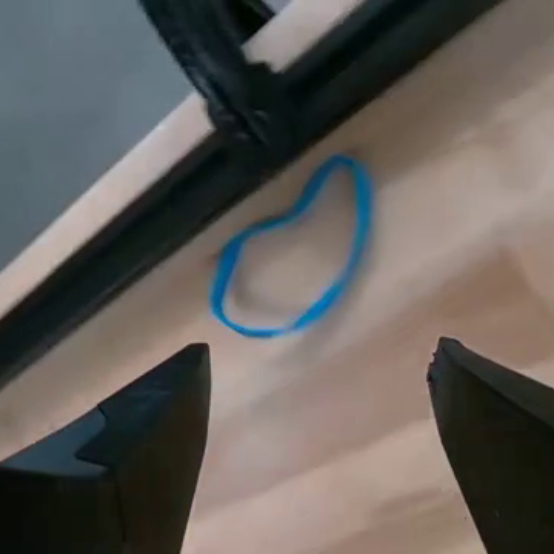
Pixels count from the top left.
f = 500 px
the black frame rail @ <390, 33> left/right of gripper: right
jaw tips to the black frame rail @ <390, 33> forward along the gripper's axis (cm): 7.4
